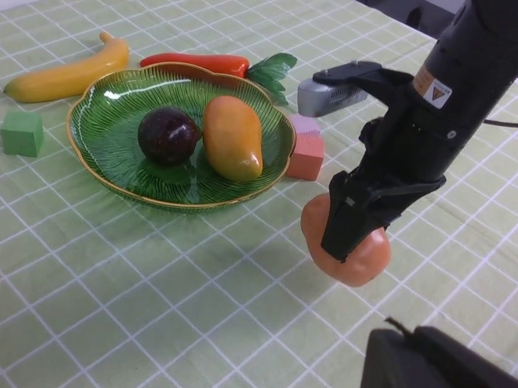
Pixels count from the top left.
- From the camera's point of view, is the fruit seen at x=62, y=81 or the lumpy orange-brown potato seen at x=354, y=272 farther away?
a. the fruit
b. the lumpy orange-brown potato
- a
- Depth of the green block from the viewer?
a. 1.244 m
b. 0.562 m
c. 0.836 m
d. 0.378 m
- b
- How far should the jaws open to grab the green block?
a. 0.042 m
b. 0.173 m
c. 0.086 m
- a
- Not the pixel distance, the real one: how far is the green block seen at x=21, y=126 from the fruit seen at x=62, y=81?
a. 0.054 m
b. 0.112 m
- b
